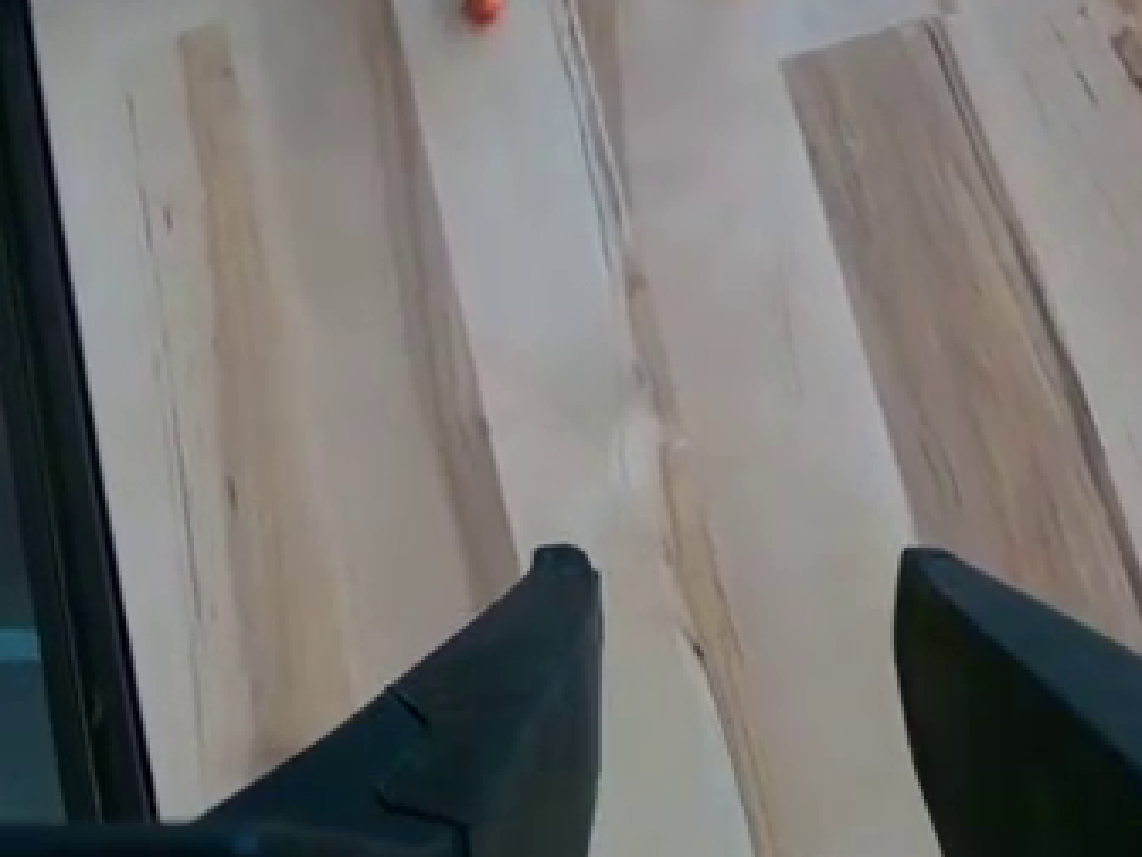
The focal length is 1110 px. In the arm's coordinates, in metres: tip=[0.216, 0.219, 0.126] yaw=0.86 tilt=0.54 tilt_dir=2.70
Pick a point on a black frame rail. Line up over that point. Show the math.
Black frame rail: at (28, 375)
Where the gripper would land: (804, 584)
Offset right in the picture: about -0.189 m
Offset up in the picture: about 0.049 m
Picture right, in the arm's axes = (cos(yaw), sin(yaw)) = (cos(0.86), sin(0.86)) = (0.652, 0.758)
Picture up, in the arm's axes = (-sin(yaw), cos(yaw)) = (-0.758, 0.652)
Move = offset right * picture right + offset up * picture up = -0.189 * (0.652, 0.758) + 0.049 * (-0.758, 0.652) = (-0.160, -0.111) m
New position = tip + move = (0.216, 0.219) + (-0.160, -0.111) = (0.056, 0.108) m
Length of the move = sqrt((-0.160)^2 + (-0.111)^2) = 0.195 m
Lined up before the move (within 0.02 m)? 0.195 >= 0.02, so no
